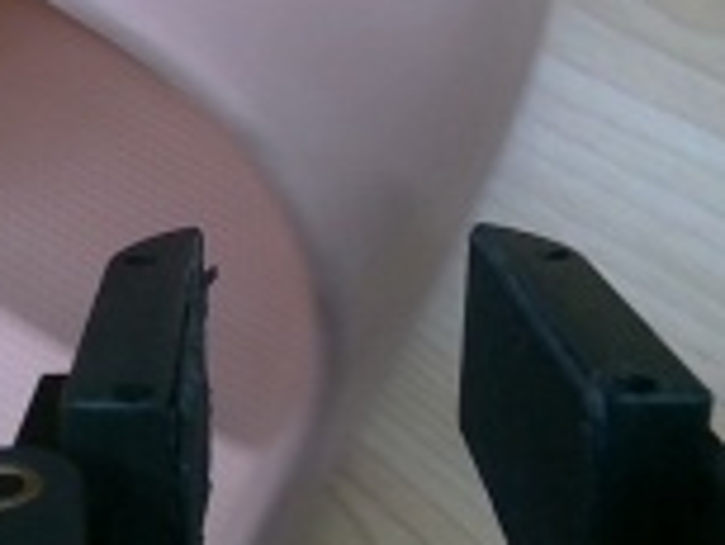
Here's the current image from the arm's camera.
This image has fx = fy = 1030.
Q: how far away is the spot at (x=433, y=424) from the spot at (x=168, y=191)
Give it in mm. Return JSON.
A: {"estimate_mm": 65}
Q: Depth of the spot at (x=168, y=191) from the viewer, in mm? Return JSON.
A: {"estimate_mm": 190}
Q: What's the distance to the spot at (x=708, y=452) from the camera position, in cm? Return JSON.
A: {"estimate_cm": 8}
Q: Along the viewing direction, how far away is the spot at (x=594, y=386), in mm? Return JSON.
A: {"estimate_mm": 77}
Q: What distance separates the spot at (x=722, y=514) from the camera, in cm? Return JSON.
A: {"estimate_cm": 7}
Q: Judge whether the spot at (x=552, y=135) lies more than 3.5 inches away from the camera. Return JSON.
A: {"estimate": true}
